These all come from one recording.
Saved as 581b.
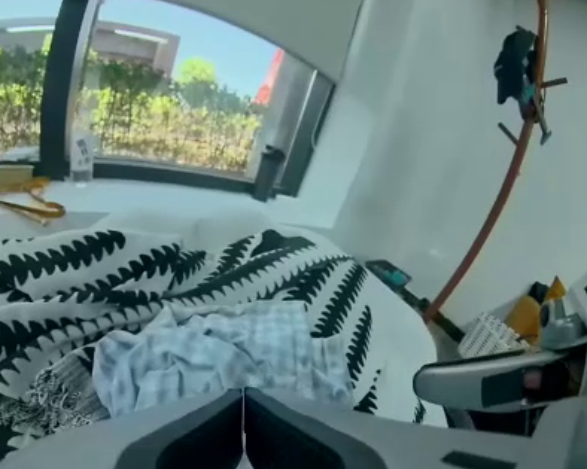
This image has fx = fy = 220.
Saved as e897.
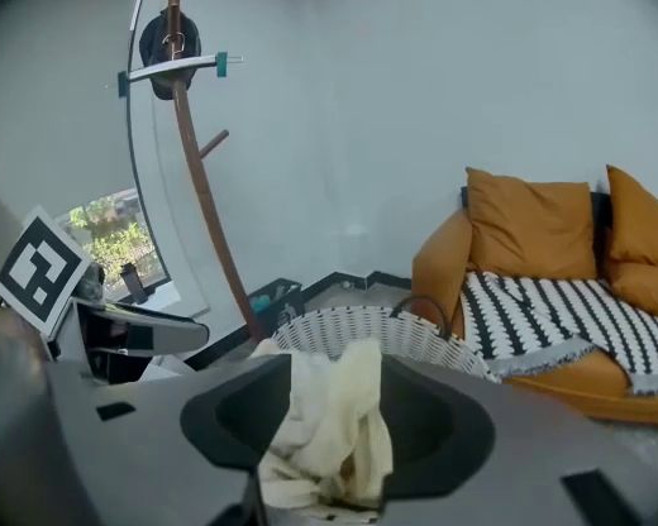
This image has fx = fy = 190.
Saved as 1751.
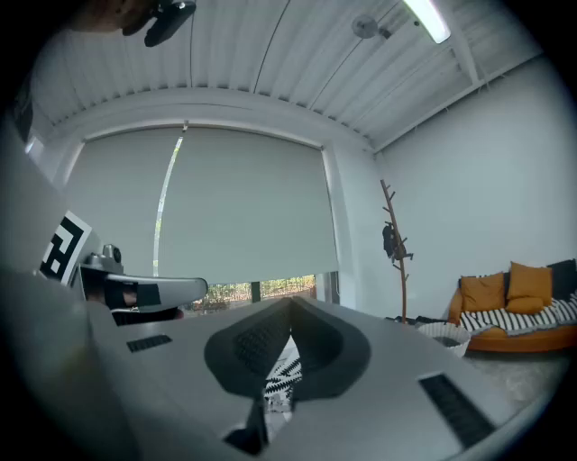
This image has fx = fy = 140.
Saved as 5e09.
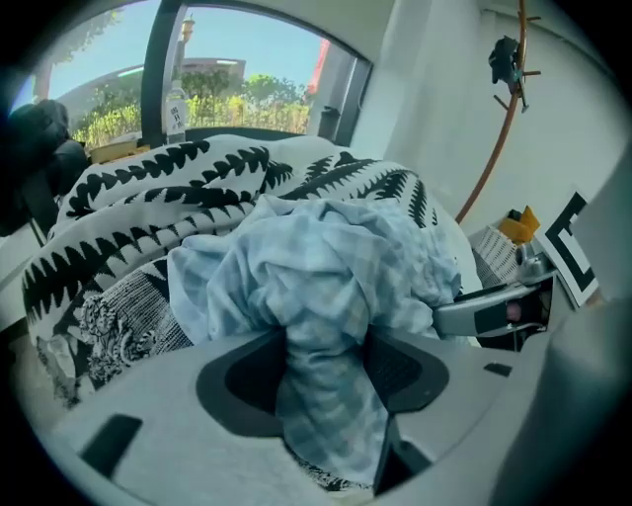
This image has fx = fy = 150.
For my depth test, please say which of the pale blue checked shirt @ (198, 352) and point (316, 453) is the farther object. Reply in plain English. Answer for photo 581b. Measured from the camera, the farther of the pale blue checked shirt @ (198, 352) and point (316, 453) is the pale blue checked shirt @ (198, 352).
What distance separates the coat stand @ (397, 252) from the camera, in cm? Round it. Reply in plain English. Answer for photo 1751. From the lens, the coat stand @ (397, 252) is about 95 cm away.
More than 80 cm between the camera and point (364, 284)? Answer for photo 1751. yes
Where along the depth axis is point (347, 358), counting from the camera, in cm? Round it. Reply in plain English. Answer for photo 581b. The depth of point (347, 358) is 31 cm.
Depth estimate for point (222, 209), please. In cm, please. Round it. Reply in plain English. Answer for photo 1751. The estimated depth of point (222, 209) from the camera is 109 cm.
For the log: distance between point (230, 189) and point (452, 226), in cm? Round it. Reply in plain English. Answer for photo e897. The segment joining point (230, 189) and point (452, 226) has a length of 91 cm.
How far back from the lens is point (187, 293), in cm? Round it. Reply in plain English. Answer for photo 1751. The distance from the camera to point (187, 293) comes out to 10 cm.
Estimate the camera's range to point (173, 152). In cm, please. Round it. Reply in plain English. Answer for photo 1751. Point (173, 152) sits 97 cm from the camera.
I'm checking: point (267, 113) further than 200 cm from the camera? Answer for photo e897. no
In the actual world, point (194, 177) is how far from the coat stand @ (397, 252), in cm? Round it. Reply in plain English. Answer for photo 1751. The actual distance between point (194, 177) and the coat stand @ (397, 252) is close to 186 cm.
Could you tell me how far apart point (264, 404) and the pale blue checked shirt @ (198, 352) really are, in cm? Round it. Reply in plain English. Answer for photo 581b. The distance separating point (264, 404) and the pale blue checked shirt @ (198, 352) is roughly 13 cm.
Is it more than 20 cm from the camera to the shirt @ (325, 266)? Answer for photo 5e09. no
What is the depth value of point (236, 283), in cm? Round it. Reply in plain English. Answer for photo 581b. The camera is separated from point (236, 283) by 33 cm.
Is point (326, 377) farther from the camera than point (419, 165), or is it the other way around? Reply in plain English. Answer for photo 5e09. Ranking point (326, 377) and point (419, 165) by depth, the farther comes out as point (419, 165).
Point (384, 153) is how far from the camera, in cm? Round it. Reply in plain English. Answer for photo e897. The estimated depth of point (384, 153) from the camera is 90 cm.
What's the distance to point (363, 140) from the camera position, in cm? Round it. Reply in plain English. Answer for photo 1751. Point (363, 140) sits 180 cm from the camera.
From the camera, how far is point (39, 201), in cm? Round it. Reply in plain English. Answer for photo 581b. The distance from the camera to point (39, 201) comes out to 28 cm.
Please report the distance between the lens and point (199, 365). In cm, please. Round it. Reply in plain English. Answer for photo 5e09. Along the camera's viewing axis, point (199, 365) is 4 cm out.
